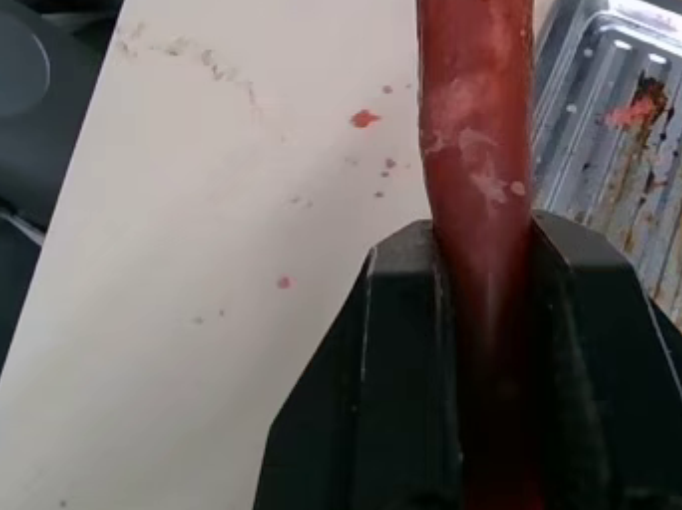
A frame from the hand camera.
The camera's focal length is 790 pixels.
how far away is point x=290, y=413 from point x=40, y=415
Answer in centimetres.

~15.5 centimetres.

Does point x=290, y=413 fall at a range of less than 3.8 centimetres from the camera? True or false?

False.

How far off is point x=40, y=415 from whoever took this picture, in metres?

~0.207 metres.

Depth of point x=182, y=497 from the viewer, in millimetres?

~199 millimetres.

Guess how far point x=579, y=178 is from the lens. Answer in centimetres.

~22.6 centimetres.

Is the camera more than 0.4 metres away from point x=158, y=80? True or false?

False.

